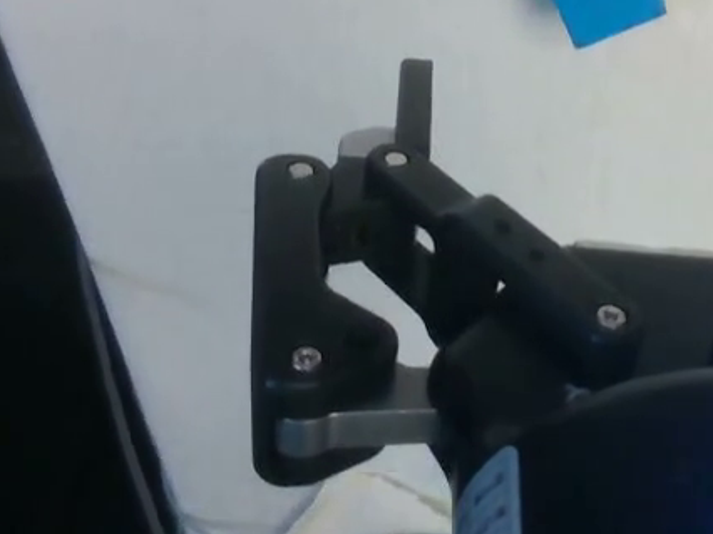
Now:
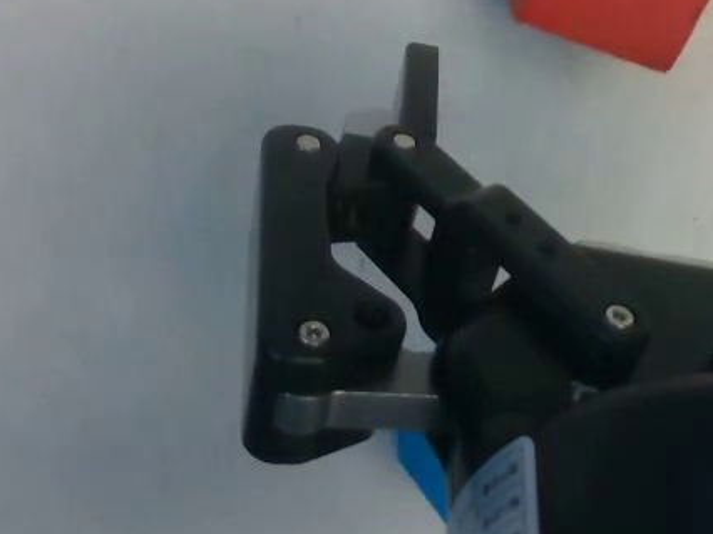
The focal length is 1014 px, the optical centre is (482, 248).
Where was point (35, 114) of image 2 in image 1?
out of view
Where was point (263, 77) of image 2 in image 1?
out of view
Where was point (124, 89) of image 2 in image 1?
out of view
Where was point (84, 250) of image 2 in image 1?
out of view
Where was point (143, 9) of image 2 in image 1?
out of view
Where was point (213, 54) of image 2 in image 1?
out of view
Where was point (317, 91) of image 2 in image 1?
out of view
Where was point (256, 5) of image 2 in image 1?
out of view
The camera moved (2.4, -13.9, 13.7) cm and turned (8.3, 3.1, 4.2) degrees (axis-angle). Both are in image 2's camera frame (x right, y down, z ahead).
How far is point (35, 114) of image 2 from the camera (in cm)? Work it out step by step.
In image 1: out of view, so can't triangulate
Depth by eye ≈ 34.1 cm
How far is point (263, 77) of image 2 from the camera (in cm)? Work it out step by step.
In image 1: out of view, so can't triangulate
Depth by eye ≈ 34.0 cm
